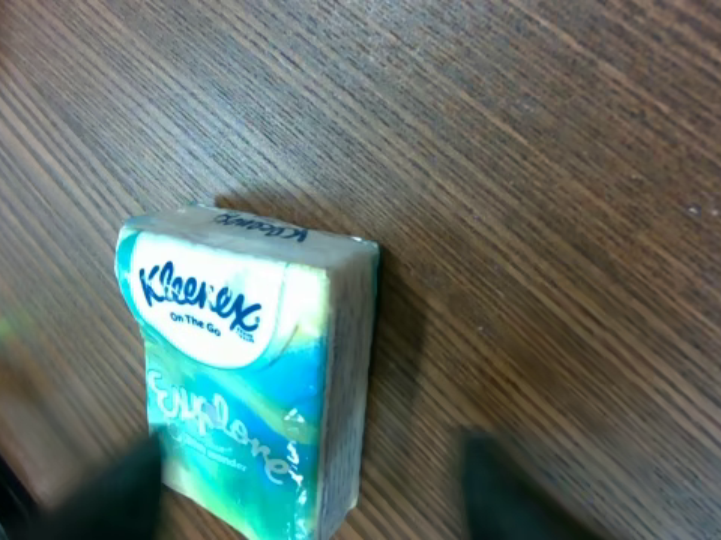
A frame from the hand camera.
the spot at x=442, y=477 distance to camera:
11 cm
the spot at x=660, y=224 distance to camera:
8 cm
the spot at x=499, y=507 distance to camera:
7 cm
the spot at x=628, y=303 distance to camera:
8 cm
